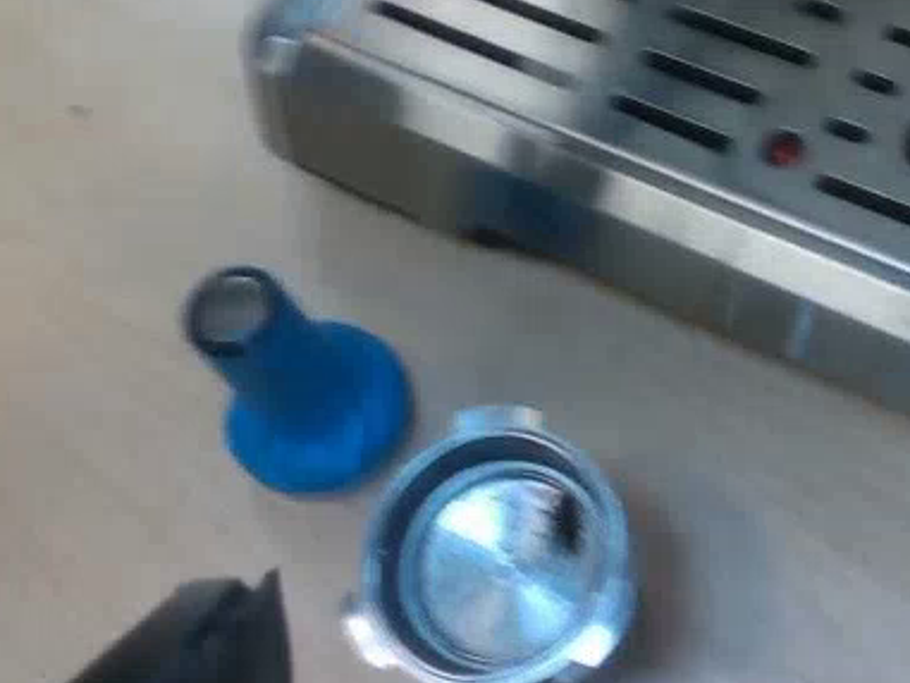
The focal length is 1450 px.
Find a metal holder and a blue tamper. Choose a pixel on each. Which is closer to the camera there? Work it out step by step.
Metal holder: pixel (488, 571), depth ≈ 33.7 cm
Blue tamper: pixel (297, 392), depth ≈ 37.4 cm
Comparison: 33.7 < 37.4
Closer to the camera: metal holder
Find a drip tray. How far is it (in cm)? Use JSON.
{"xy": [861, 177], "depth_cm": 35.7}
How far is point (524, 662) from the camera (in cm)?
31.3
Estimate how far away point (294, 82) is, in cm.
40.4
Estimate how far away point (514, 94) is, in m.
0.386
